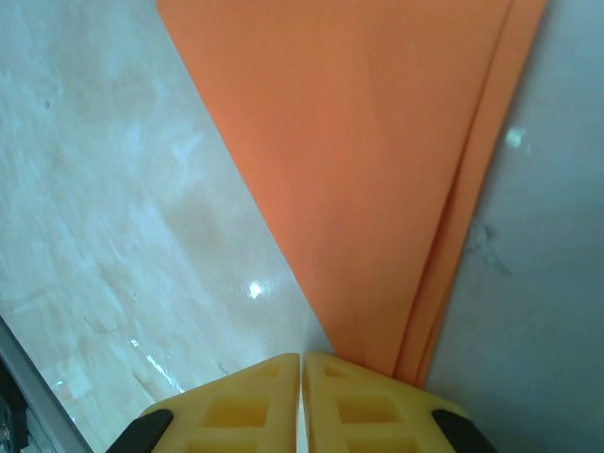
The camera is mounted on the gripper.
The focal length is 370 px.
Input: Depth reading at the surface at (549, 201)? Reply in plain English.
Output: It's roughly 0.055 m from the lens.
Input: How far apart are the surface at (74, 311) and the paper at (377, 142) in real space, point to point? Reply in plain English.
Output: Roughly 0.174 m.
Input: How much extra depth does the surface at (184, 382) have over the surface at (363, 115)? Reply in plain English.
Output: My estimate is 0.057 m.
